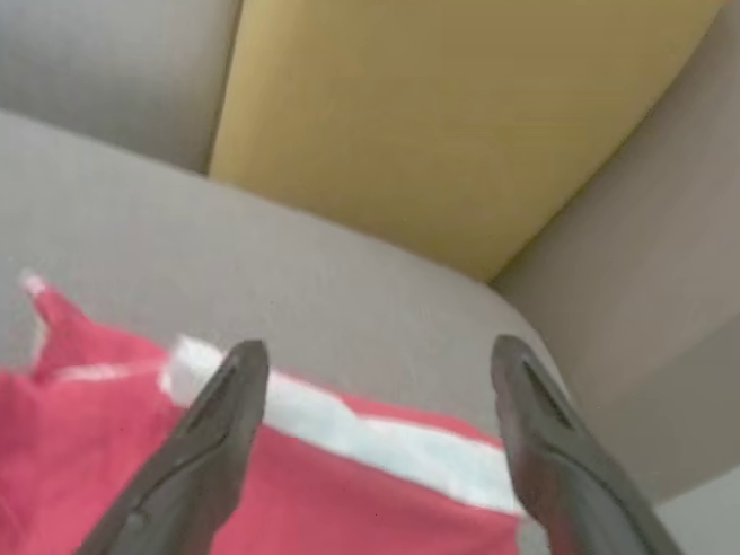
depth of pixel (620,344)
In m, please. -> 0.427 m
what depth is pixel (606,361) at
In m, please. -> 0.433 m
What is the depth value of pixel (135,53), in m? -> 0.487 m
